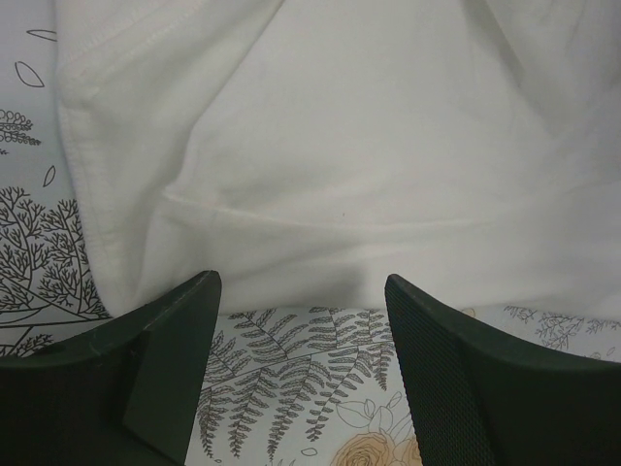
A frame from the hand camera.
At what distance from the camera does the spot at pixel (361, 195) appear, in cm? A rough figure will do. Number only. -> 17
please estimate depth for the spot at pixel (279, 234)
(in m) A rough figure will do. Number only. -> 0.16
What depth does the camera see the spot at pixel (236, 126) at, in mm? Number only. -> 144
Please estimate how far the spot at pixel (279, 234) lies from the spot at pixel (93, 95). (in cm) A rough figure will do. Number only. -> 8
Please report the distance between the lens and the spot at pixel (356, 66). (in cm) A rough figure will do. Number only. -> 16
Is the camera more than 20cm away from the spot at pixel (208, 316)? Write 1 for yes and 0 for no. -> 0
